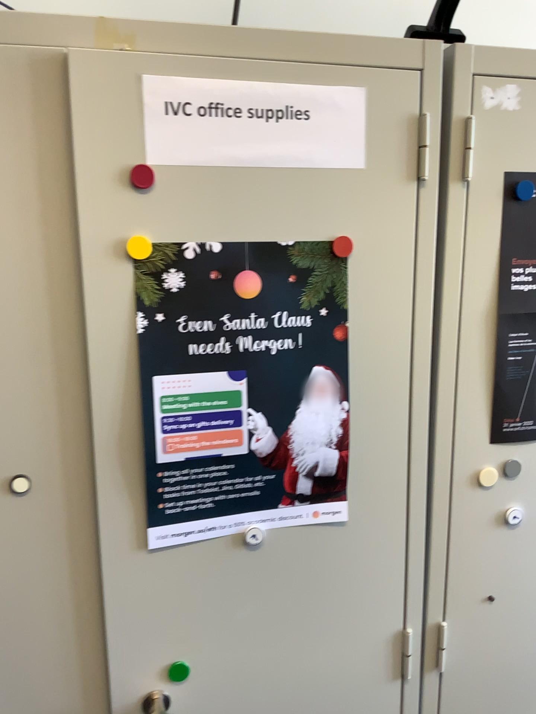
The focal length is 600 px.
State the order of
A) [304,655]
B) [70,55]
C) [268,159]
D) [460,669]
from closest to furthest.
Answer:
[70,55] → [268,159] → [304,655] → [460,669]

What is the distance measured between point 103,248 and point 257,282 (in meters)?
0.21

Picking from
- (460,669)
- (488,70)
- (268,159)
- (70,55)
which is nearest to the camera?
(70,55)

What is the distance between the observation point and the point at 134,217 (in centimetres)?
76

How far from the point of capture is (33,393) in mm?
782

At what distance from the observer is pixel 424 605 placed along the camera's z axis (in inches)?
38.7

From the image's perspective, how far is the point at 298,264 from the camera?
0.82m

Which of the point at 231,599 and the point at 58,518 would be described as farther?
the point at 231,599

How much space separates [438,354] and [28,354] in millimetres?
592

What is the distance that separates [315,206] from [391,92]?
0.62ft

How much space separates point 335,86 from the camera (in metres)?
0.80

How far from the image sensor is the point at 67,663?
856 millimetres

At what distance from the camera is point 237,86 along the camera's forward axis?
2.51 feet

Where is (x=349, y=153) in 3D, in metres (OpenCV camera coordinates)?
(0.11, -0.27, 0.82)

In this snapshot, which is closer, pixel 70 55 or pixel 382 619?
pixel 70 55

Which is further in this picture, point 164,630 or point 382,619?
point 382,619

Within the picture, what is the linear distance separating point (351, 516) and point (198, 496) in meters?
0.25

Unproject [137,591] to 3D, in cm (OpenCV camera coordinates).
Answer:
(-18, 34, 85)

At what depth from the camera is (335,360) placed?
0.86 metres

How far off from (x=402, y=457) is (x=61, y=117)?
0.67m

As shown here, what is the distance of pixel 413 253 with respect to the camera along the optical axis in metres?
0.87

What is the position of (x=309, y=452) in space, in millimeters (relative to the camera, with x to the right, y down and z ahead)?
(62, 149, 863)

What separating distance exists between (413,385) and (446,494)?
197 millimetres
